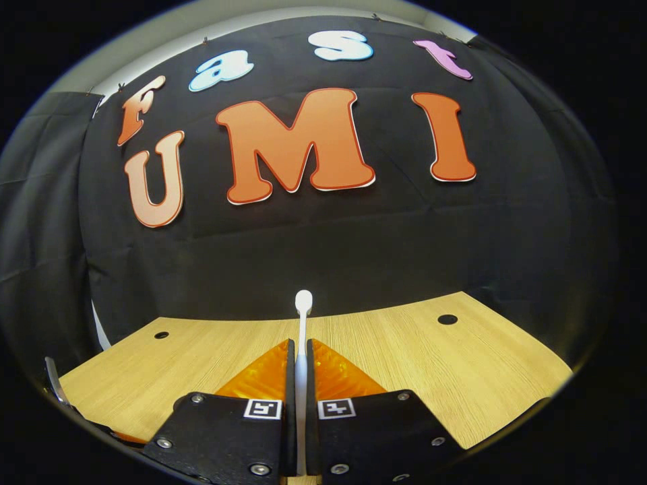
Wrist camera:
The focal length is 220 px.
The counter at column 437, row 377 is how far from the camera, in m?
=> The counter at column 437, row 377 sits about 0.264 m away.
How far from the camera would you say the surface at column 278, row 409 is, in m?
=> Around 0.058 m.
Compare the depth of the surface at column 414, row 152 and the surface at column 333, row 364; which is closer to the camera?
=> The surface at column 333, row 364 is closer.
